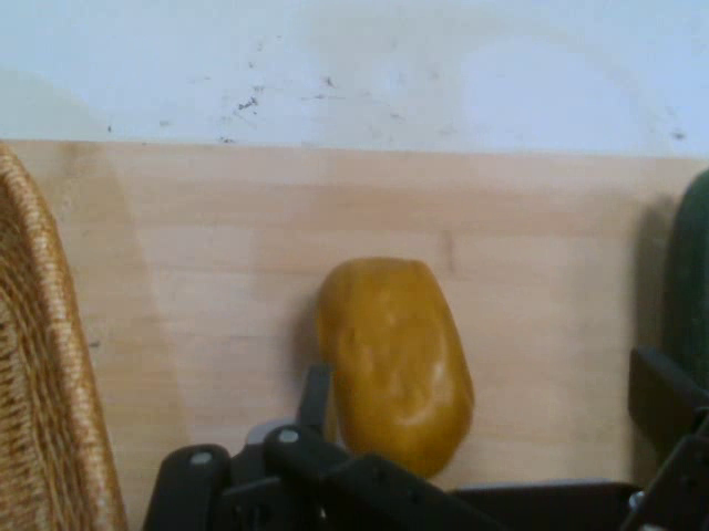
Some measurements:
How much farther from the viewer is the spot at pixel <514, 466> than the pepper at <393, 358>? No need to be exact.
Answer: About 39 millimetres.
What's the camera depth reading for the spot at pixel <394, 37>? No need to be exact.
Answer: Maybe 411 millimetres.
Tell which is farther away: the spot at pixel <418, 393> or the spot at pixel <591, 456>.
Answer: The farther one is the spot at pixel <591, 456>.
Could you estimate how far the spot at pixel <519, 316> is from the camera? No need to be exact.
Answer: It's about 327 millimetres away.
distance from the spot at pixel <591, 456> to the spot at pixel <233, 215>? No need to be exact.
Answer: Just about 207 millimetres.
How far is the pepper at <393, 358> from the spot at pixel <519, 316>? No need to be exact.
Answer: ~94 millimetres
